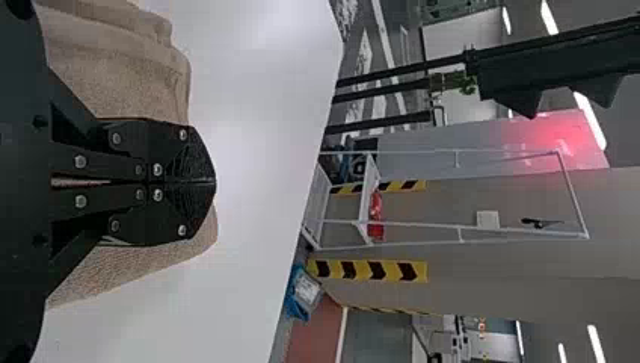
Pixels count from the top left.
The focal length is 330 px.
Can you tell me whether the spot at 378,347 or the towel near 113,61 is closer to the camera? towel near 113,61
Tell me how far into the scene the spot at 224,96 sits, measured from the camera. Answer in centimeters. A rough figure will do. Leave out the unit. 37
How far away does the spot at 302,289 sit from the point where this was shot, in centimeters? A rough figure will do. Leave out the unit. 198
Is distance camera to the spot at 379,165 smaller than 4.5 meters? yes
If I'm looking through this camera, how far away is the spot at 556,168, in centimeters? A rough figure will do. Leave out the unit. 205
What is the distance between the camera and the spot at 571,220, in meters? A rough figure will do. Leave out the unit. 1.81
